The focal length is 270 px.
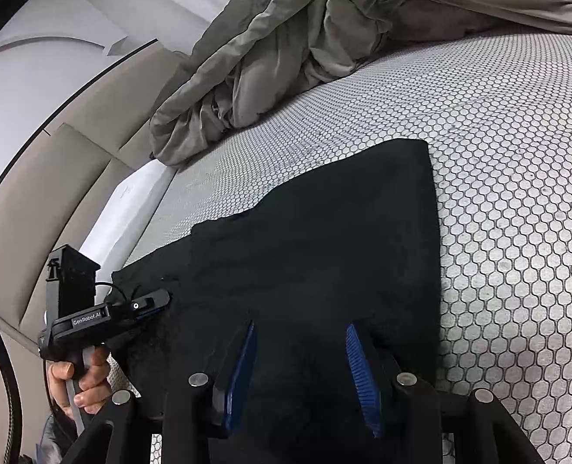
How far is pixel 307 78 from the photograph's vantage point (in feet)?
1.678

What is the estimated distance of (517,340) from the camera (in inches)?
3.65

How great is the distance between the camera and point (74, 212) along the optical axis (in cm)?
85.8

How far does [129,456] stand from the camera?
40 millimetres

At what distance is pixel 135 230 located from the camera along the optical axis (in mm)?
706

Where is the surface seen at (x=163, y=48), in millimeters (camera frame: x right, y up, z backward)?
(-810, 1237, -1318)

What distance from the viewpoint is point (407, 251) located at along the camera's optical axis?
16.1 cm

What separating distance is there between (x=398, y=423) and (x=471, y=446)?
0.076 ft

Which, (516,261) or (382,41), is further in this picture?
(382,41)

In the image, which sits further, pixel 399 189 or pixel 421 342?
pixel 399 189

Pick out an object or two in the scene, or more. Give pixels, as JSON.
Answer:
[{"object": "honeycomb-patterned mattress", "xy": [528, 182]}]

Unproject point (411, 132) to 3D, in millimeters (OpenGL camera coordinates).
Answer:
(129, 107, -242)

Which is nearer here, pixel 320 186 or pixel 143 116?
pixel 320 186

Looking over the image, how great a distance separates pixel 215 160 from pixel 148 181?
1.049 feet

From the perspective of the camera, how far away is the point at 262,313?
19.9cm

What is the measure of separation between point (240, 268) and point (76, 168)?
1.123 metres

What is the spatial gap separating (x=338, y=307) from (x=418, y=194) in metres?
0.104

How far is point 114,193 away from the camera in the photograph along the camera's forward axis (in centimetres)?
88.7
